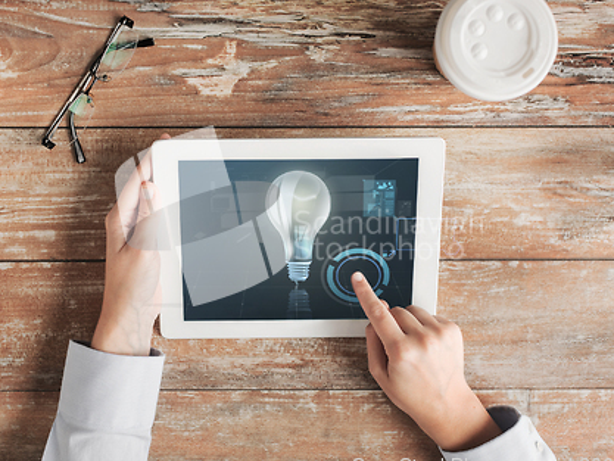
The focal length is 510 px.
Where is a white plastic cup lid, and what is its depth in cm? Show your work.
Position in the image: (495, 40)
Edges: (440, 71), (549, 8)
Span in the image = sqrt((549 - 440)^2 + (71 - 8)^2) = 126 px
True span: about 9.5 cm
Distance from the camera = focal length * true span / span in the image = 510 * 9.5 / 126 = 38.5 cm
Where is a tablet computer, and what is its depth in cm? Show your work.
Position in the image: (293, 233)
Edges: (161, 254), (440, 209)
Span in the image = sqrt((440 - 161)^2 + (254 - 209)^2) = 283 px
True span: about 23.5 cm
Distance from the camera = focal length * true span / span in the image = 510 * 23.5 / 283 = 42.3 cm
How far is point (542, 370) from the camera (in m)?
0.455
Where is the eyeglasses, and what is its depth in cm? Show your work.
Position in the image: (96, 72)
Edges: (52, 148), (133, 21)
Span in the image = sqrt((133 - 52)^2 + (148 - 21)^2) = 151 px
True span: about 12.5 cm
Distance from the camera = focal length * true span / span in the image = 510 * 12.5 / 151 = 42.2 cm
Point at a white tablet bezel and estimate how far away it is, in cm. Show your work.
Position in the image: (293, 149)
Edges: (161, 252), (440, 196)
Span in the image = sqrt((440 - 161)^2 + (252 - 196)^2) = 285 px
True span: about 23.4 cm
Distance from the camera = focal length * true span / span in the image = 510 * 23.4 / 285 = 41.9 cm
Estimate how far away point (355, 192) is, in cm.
41.8
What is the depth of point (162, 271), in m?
0.425
